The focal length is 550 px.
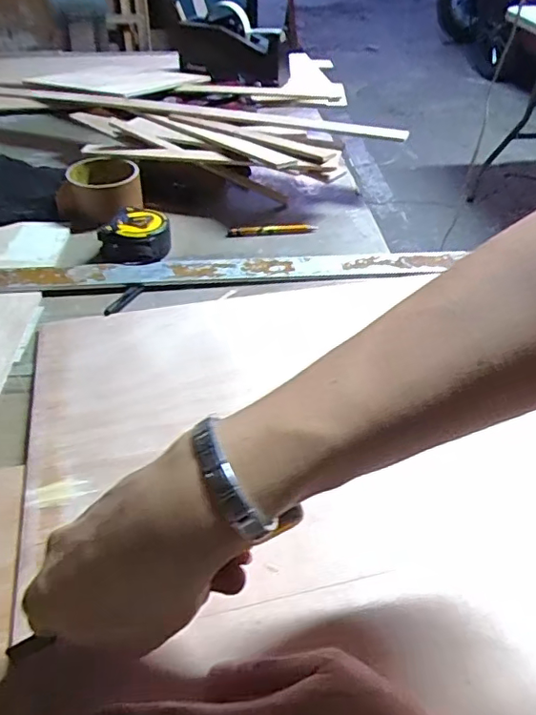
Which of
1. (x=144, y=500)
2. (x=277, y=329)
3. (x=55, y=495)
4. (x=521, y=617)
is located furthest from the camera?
(x=277, y=329)

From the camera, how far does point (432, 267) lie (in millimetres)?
593

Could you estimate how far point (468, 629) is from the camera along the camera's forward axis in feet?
1.02

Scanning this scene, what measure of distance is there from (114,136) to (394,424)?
0.63 metres

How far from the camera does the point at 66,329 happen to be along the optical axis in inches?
19.53

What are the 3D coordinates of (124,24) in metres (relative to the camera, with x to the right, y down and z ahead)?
(-0.514, -1.193, 1.981)

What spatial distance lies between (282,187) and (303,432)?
56.0cm

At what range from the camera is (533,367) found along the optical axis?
0.22 metres

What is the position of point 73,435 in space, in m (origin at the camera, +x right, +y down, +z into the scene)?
(-0.142, 0.057, 0.405)

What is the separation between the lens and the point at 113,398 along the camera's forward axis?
1.422 ft

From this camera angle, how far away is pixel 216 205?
0.71 m

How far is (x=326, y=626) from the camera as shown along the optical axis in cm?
31.0

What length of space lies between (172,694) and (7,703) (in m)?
0.09

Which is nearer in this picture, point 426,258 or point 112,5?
point 426,258

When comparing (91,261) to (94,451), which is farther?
(91,261)

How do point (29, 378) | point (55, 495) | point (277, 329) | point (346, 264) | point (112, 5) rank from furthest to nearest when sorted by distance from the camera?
point (112, 5)
point (346, 264)
point (277, 329)
point (29, 378)
point (55, 495)

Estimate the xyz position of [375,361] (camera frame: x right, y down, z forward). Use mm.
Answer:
(44, 2, 225)

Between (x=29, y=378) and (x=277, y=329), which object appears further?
(x=277, y=329)

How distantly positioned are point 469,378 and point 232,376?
0.885 feet

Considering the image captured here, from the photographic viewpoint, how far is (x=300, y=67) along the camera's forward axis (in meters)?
1.14

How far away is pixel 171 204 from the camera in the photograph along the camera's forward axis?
2.287 feet

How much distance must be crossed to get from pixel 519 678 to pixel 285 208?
54.9 cm

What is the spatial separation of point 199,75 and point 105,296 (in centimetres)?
63.1
